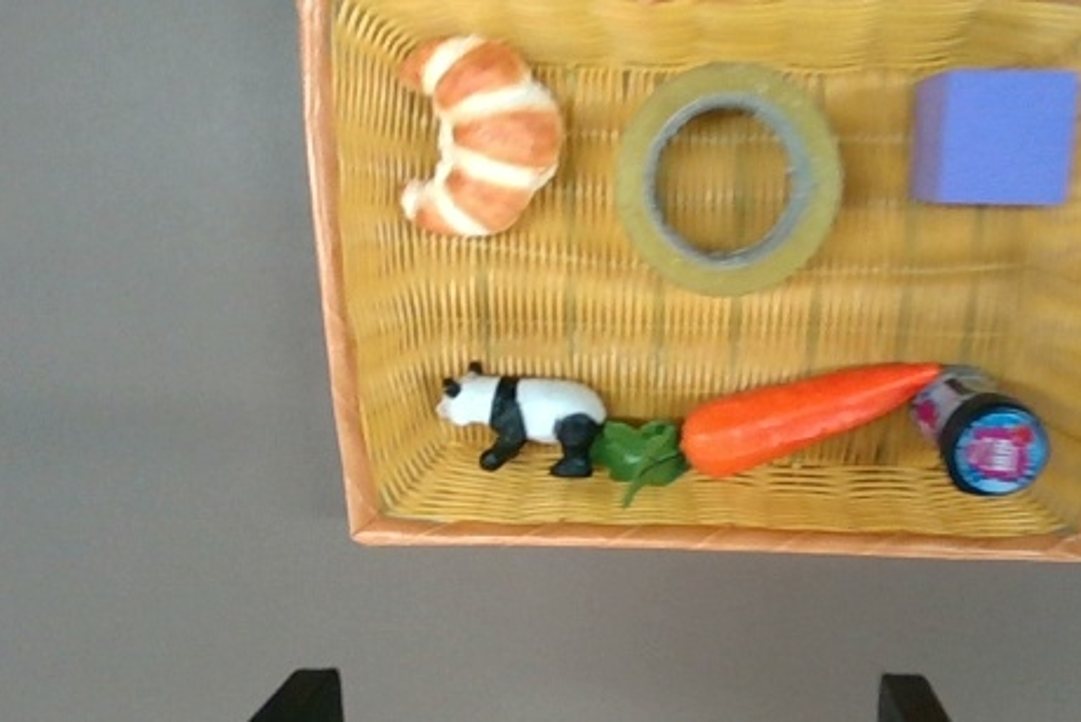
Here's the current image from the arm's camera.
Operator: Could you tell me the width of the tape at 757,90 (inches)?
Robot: 4.3 in
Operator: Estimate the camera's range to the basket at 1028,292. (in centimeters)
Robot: 49.1 cm
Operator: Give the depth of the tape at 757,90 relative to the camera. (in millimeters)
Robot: 429 mm
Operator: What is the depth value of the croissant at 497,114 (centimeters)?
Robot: 43.6 cm
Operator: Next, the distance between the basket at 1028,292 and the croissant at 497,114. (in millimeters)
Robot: 293 mm
